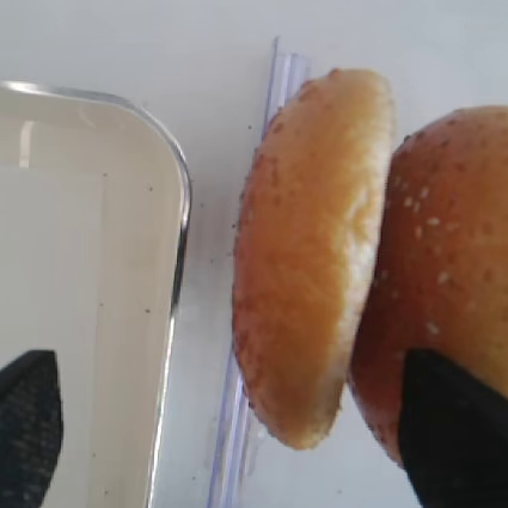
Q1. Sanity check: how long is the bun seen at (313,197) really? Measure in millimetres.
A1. The real-world length of the bun seen at (313,197) comes to approximately 81 millimetres.

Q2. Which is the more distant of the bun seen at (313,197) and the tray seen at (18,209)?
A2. In terms of distance to the camera, between the bun seen at (313,197) and the tray seen at (18,209) the larger belongs to the tray.

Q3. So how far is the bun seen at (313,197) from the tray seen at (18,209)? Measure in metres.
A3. As the crow flies, the bun seen at (313,197) to the tray seen at (18,209) is 0.129 metres.

